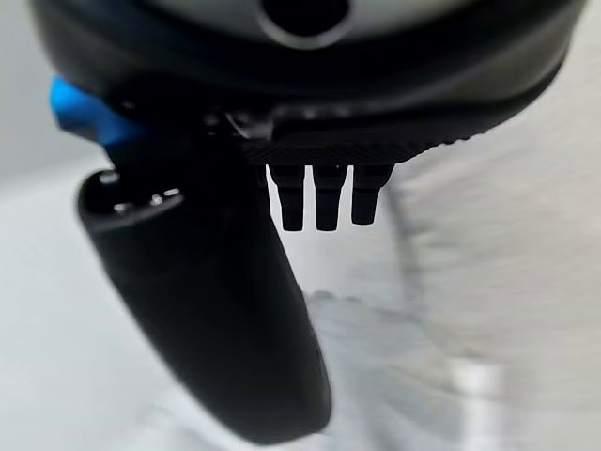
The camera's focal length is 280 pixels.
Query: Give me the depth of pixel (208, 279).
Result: about 7 centimeters
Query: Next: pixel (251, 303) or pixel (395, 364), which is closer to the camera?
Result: pixel (251, 303)
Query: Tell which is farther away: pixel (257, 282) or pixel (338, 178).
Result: pixel (338, 178)
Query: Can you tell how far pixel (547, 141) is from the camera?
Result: about 22 centimeters
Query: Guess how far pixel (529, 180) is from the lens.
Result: about 21 centimeters
